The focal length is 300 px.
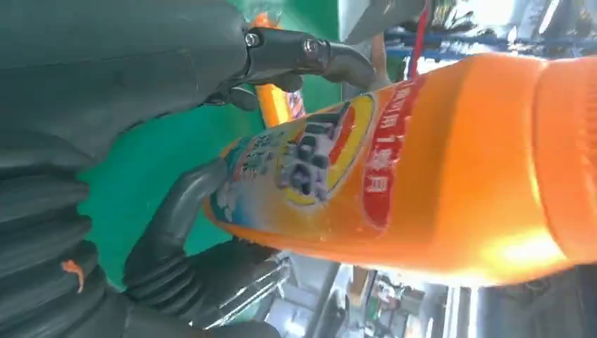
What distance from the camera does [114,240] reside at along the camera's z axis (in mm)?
304

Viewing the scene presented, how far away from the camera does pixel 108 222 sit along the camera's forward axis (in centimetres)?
29.5

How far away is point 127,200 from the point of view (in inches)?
12.30

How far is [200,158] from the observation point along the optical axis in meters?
0.40

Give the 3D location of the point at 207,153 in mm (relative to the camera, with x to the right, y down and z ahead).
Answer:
(-131, -24, 416)

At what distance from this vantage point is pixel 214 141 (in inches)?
16.68

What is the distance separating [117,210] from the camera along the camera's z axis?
0.992ft

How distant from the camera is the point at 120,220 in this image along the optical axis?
30.7 cm

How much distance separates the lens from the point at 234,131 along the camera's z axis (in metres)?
0.46

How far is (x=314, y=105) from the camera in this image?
2.447 feet
